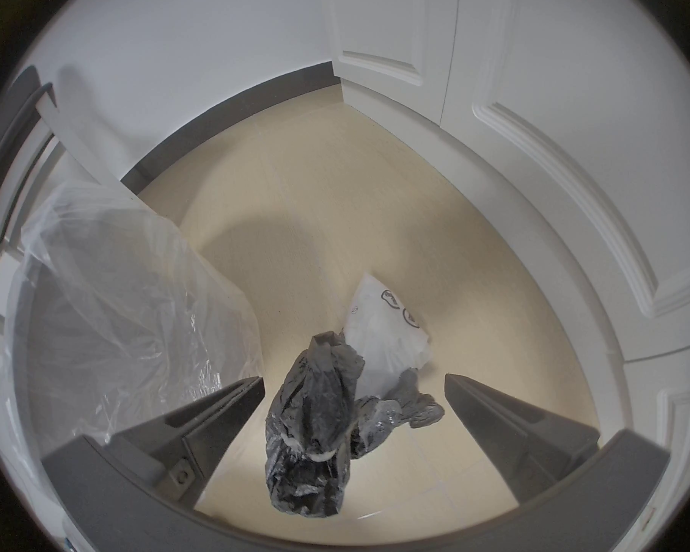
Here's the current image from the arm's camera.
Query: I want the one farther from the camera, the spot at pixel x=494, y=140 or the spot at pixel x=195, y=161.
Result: The spot at pixel x=195, y=161.
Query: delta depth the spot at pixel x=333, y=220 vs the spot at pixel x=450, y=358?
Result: 9.7 cm.
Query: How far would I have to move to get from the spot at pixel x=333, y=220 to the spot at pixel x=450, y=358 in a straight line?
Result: 24.9 cm.
